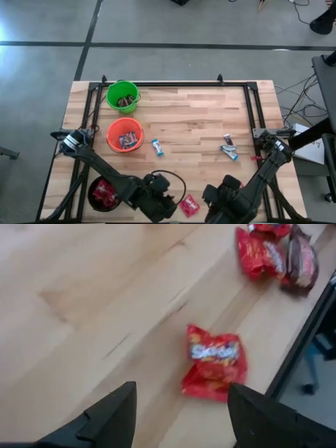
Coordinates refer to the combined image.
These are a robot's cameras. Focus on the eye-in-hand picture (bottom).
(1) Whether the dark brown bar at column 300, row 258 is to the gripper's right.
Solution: Yes
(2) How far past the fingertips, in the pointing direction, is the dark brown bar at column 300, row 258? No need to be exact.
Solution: 23 centimeters ahead.
